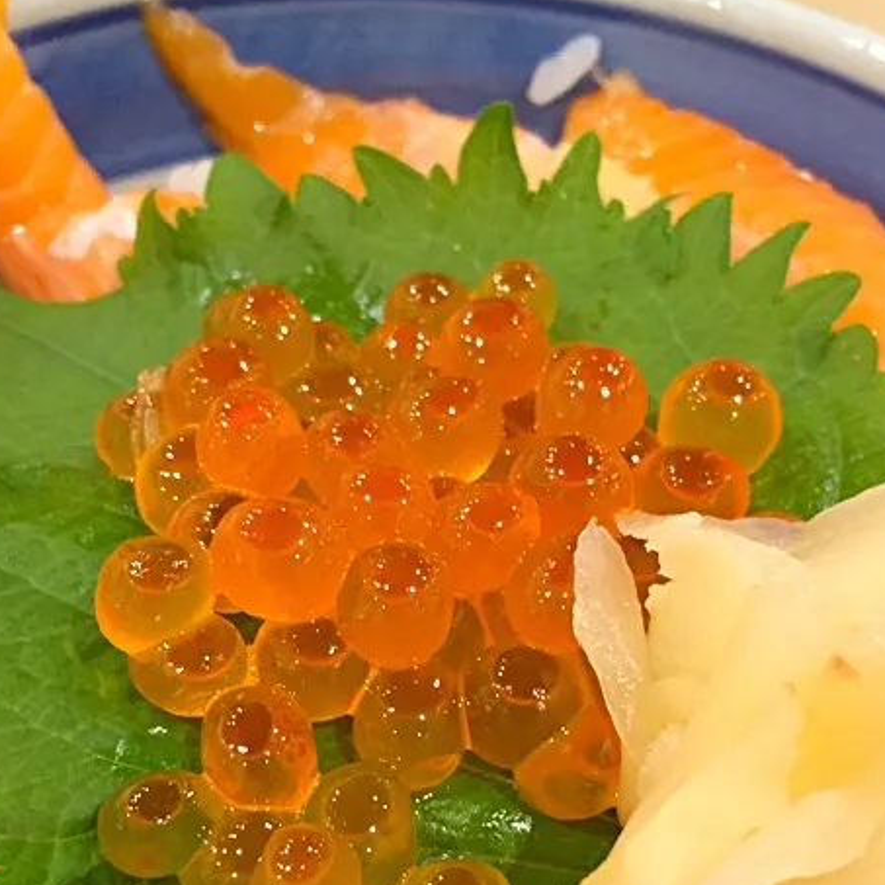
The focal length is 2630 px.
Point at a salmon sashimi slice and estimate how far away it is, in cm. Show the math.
Pixel: (319, 116)
Edge pixels: (163, 65), (643, 206)
Span in the image = √((643 - 163)² + (206 - 65)²) = 500 px
Physical span ≈ 3.8 cm
Depth = focal length × physical span / span in the image = 2630 × 3.8 / 500 = 20.0 cm
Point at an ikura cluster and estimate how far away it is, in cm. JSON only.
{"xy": [387, 608], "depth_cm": 14.9}
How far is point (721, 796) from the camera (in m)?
0.134
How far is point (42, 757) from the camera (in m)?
0.154
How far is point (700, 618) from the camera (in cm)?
14.2
